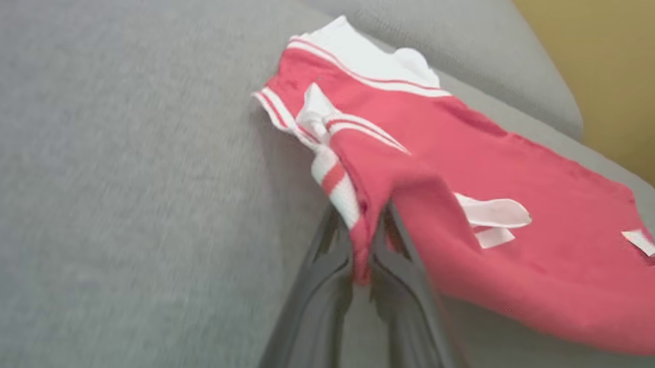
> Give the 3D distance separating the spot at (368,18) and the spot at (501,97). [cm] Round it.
I'd say 27 cm.
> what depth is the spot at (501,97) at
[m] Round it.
Roughly 0.62 m from the viewpoint.
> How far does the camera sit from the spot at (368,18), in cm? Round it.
Around 55 cm.
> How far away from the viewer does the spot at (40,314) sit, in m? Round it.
Looks like 0.14 m.
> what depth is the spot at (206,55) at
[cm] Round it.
Depth: 25 cm.
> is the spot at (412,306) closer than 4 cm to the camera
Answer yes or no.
No
